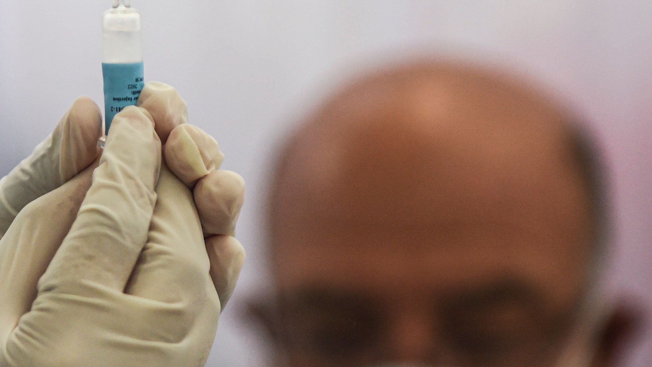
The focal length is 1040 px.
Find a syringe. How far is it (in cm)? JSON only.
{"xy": [121, 46], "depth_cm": 28.9}
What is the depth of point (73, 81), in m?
0.529
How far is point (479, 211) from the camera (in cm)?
44.9
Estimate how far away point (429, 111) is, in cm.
46.6
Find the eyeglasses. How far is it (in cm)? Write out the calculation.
Pixel: (437, 329)
Edge pixels: (266, 326), (567, 336)
Size in the image = sqrt((567 - 266)**2 + (336 - 326)**2) = 301 px
Physical size ~ 13.3 cm
Depth = focal length * physical size / size in the image = 1040 * 13.3 / 301 = 46.0 cm
